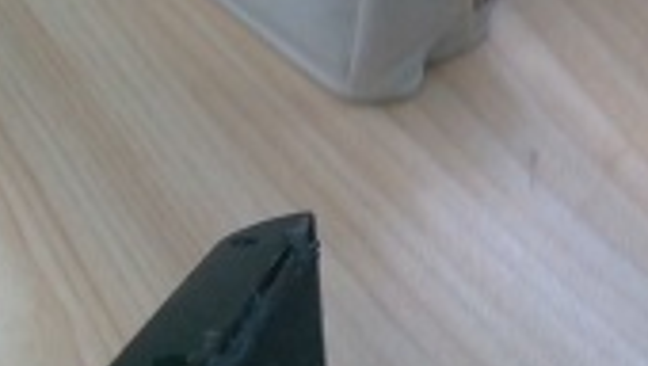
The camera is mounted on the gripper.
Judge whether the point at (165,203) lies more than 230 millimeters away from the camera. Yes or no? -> No.
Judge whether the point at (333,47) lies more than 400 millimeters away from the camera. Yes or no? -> No.
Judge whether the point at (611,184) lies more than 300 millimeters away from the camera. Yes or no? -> No.
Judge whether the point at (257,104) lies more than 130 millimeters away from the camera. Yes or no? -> Yes.
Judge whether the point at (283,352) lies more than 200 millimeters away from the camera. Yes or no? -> No.
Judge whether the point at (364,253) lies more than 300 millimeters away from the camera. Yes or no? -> No.
